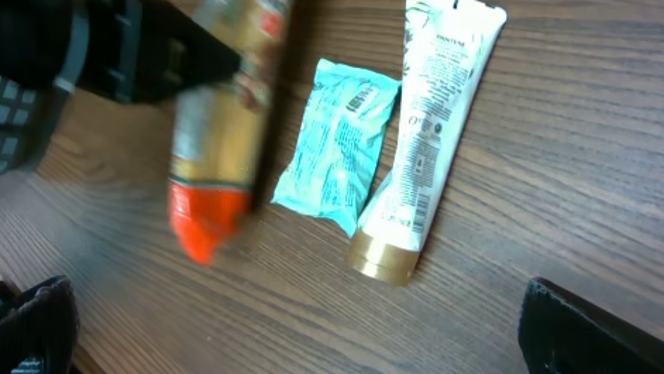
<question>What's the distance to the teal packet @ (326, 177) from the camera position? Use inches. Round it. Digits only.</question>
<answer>14</answer>
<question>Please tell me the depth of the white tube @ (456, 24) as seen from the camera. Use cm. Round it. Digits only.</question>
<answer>31</answer>
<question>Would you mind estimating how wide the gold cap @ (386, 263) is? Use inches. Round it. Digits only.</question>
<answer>1</answer>
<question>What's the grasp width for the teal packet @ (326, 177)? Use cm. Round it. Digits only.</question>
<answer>6</answer>
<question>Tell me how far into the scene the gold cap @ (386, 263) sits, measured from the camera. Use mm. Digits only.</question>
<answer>302</answer>
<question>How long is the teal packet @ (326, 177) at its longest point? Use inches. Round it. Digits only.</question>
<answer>5</answer>
